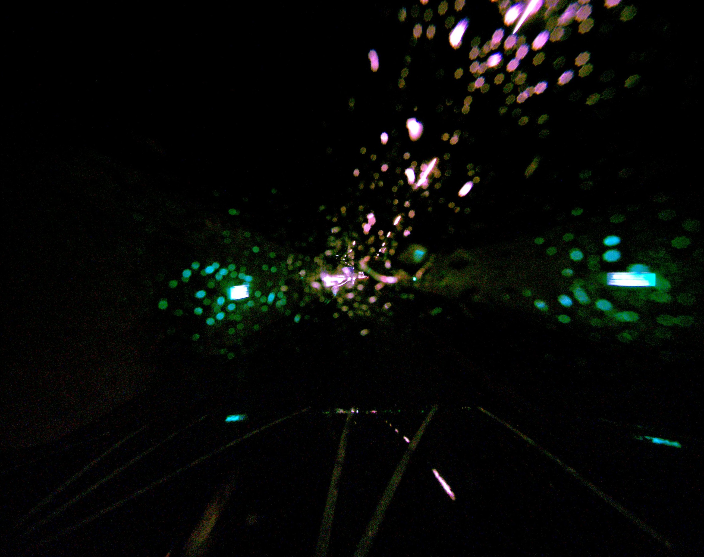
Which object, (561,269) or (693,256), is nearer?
(693,256)

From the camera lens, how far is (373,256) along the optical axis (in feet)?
126

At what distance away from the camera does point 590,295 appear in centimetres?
687

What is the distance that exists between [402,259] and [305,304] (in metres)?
30.4

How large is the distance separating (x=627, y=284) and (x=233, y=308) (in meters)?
9.42

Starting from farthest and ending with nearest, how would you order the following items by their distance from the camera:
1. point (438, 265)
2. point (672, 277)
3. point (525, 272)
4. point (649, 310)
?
point (438, 265) > point (525, 272) > point (649, 310) > point (672, 277)

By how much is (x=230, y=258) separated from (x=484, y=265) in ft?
39.2

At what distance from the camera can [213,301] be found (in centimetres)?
516

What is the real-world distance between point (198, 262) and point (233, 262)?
4.20 ft

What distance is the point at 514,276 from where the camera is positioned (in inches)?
407

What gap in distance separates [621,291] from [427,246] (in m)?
18.8

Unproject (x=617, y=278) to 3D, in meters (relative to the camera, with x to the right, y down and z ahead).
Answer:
(6.54, -0.06, 6.11)

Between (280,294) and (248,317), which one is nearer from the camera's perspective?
(248,317)

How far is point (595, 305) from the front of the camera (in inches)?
264

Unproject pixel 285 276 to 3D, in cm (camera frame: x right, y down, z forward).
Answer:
(-292, -22, 1059)

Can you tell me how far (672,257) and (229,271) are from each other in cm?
945

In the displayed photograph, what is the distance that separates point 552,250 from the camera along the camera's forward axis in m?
8.23

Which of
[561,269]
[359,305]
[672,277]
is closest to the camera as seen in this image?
[672,277]

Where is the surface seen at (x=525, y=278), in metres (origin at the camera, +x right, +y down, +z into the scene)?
(6.65, -0.11, 9.56)

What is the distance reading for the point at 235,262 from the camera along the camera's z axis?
6039mm

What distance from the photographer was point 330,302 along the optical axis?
1727 cm

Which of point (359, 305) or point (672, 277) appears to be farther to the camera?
point (359, 305)

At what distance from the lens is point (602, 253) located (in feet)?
21.4
